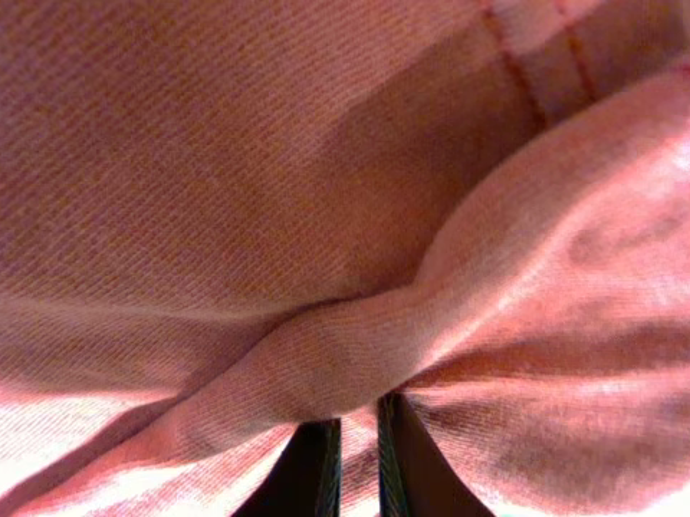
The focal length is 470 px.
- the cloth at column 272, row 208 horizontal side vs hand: Left.
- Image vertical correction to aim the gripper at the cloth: Up.
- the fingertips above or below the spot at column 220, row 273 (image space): Below.
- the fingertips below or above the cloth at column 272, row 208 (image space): Below.
